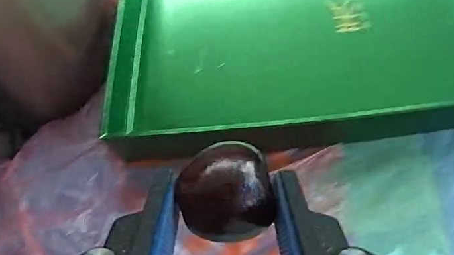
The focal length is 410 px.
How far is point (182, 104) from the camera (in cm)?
25.6
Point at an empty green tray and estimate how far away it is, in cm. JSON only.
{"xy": [369, 125], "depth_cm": 20.1}
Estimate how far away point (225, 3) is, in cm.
29.4
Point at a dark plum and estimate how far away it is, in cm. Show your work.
Pixel: (227, 191)
Edges: (178, 205), (271, 182)
Size in the image = √((271 − 178)² + (205 − 182)²) = 96 px
True size ≈ 2.6 cm
Distance = focal length × true size ÷ size in the image = 410 × 2.6 ÷ 96 = 11.1 cm
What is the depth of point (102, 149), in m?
0.245
